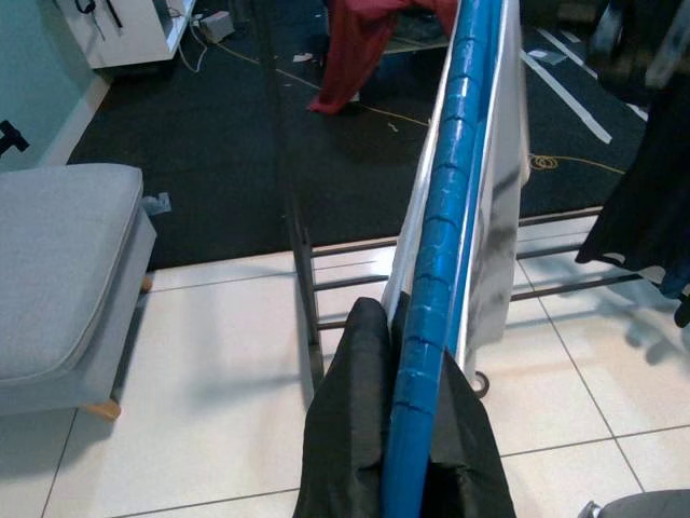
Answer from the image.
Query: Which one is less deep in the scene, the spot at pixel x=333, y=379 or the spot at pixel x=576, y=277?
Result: Pretty sure it's the spot at pixel x=333, y=379.
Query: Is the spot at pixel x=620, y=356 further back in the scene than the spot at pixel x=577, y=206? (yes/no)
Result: No
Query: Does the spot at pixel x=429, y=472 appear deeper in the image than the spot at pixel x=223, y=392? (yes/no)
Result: No
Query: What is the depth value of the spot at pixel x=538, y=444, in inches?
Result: Looks like 33.5 in.
